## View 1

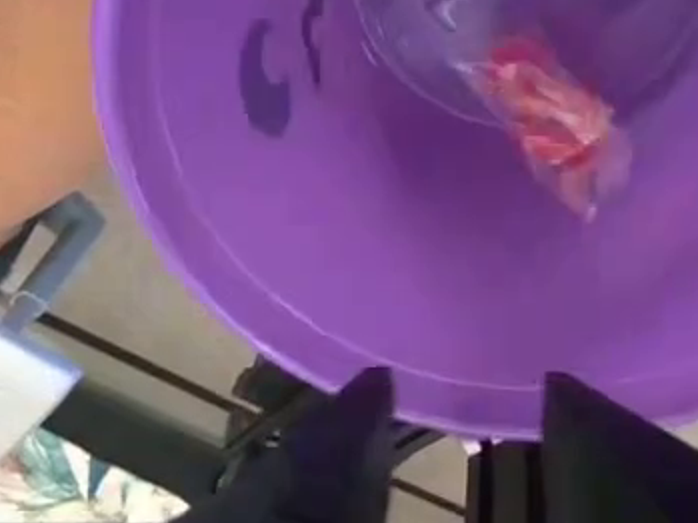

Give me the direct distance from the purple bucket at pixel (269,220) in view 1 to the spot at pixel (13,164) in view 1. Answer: The spot at pixel (13,164) in view 1 lies at a distance from the purple bucket at pixel (269,220) in view 1 of about 48.4 cm.
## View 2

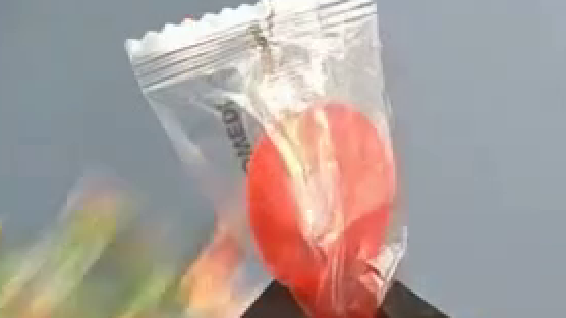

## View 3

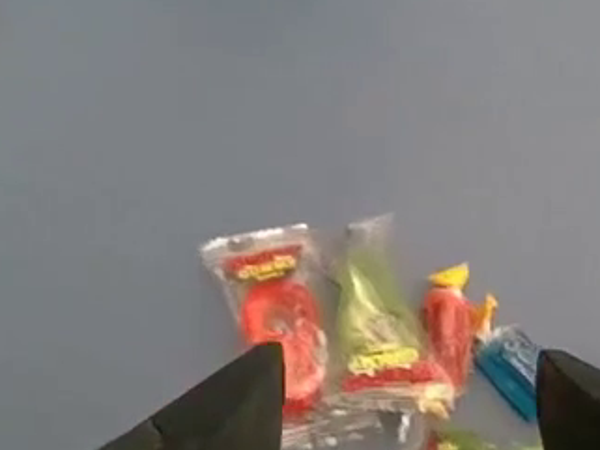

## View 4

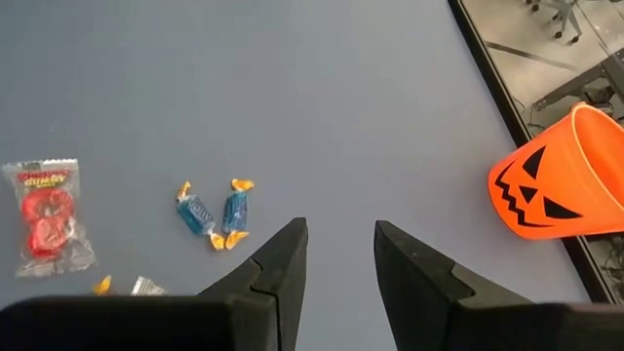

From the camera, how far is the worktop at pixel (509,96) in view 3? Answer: Seen from the camera, the worktop at pixel (509,96) in view 3 lies at a depth of 24.5 cm.
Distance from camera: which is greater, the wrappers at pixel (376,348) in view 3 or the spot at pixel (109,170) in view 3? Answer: Between the wrappers at pixel (376,348) in view 3 and the spot at pixel (109,170) in view 3, the one lying at greater depth is the spot at pixel (109,170) in view 3.
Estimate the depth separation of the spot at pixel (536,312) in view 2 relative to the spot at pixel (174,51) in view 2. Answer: Taking the spot at pixel (174,51) in view 2 as the reference, the spot at pixel (536,312) in view 2 is farther away by 23.1 cm.
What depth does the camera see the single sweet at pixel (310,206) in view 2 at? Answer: Looking through the camera, the single sweet at pixel (310,206) in view 2 is about 10.3 cm away.
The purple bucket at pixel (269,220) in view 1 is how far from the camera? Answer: The camera sees the purple bucket at pixel (269,220) in view 1 at a depth of 16.5 cm.
